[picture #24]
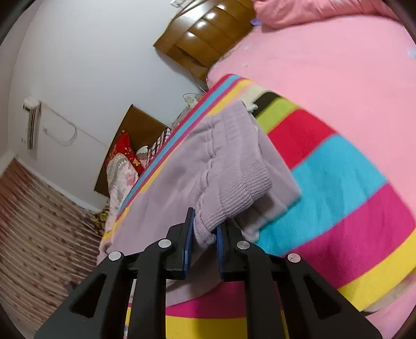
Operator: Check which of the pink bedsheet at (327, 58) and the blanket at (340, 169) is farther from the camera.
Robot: pink bedsheet
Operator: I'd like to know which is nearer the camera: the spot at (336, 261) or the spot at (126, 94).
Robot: spot at (336, 261)
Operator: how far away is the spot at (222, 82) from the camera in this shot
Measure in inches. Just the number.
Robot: 17
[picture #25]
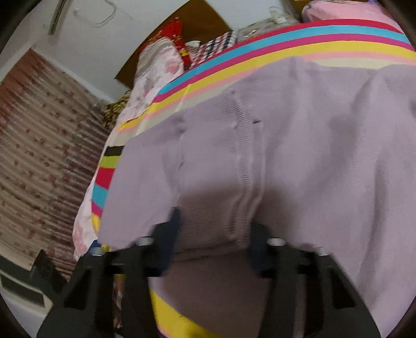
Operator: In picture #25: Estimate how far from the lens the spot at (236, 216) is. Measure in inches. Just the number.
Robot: 4
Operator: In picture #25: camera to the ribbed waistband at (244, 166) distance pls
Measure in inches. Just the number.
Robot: 4
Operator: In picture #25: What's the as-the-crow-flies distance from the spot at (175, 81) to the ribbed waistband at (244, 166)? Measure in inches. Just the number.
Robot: 17
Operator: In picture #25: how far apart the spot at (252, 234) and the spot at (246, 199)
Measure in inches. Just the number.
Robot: 1
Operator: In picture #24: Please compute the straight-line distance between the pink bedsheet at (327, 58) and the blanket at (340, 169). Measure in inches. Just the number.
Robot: 15
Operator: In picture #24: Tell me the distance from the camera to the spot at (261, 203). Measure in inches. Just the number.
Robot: 4
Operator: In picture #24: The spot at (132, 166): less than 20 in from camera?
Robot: No.
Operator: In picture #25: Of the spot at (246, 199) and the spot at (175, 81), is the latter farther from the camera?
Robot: Yes.
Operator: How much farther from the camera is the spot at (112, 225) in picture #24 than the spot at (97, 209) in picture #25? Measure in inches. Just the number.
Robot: 41
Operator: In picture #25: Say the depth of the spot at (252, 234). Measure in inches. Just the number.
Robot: 3
